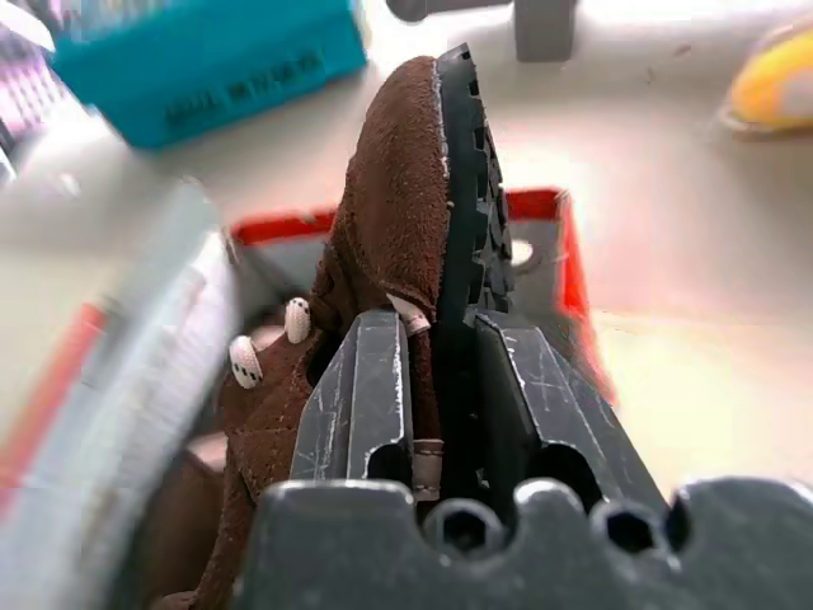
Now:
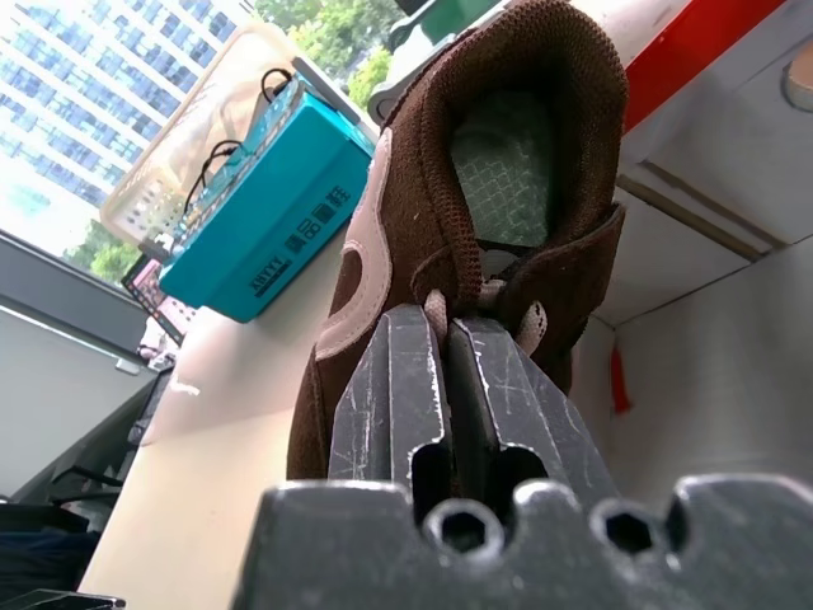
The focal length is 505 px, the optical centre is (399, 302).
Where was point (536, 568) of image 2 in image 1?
on the gripper
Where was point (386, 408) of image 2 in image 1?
on the gripper
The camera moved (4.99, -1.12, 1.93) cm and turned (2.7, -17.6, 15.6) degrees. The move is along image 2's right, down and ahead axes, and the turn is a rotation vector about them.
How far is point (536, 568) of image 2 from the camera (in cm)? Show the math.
Match in image 1: it moves with the camera, so can't triangulate
Depth by eye ≈ 4.5 cm
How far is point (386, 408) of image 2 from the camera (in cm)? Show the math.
Match in image 1: it moves with the camera, so can't triangulate
Depth by eye ≈ 6.6 cm
